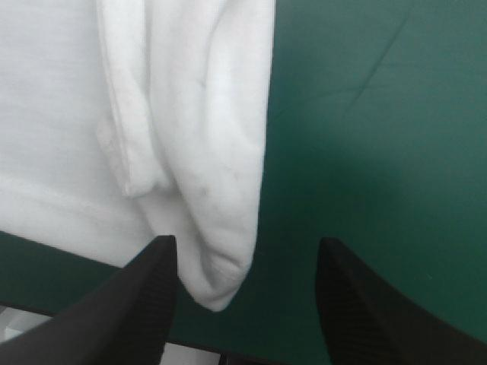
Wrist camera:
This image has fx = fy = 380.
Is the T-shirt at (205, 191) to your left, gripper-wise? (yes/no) Yes.
